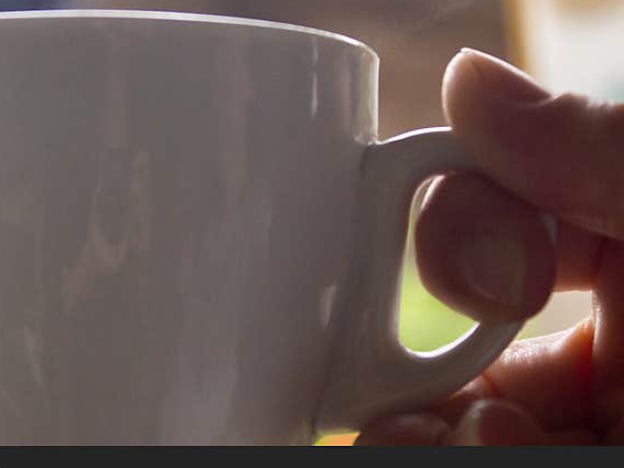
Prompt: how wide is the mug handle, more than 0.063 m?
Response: No.

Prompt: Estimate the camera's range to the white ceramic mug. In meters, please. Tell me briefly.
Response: Around 0.190 m.

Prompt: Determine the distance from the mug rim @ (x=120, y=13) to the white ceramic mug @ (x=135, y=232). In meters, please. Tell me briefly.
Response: It's about 0.030 m.

